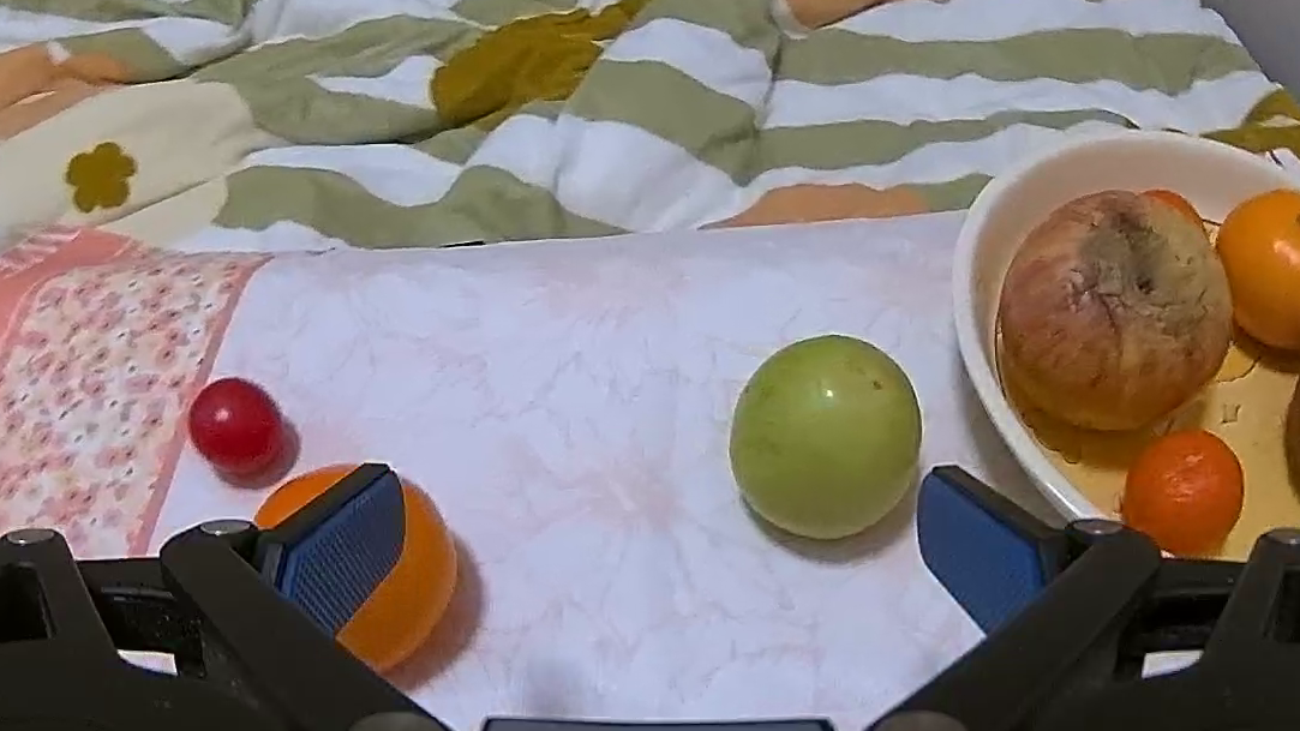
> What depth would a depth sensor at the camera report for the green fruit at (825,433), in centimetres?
The camera is 22.0 cm from the green fruit at (825,433).
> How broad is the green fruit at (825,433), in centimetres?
5.0 cm wide.
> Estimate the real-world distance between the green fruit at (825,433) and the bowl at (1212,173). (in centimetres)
~21.2 cm
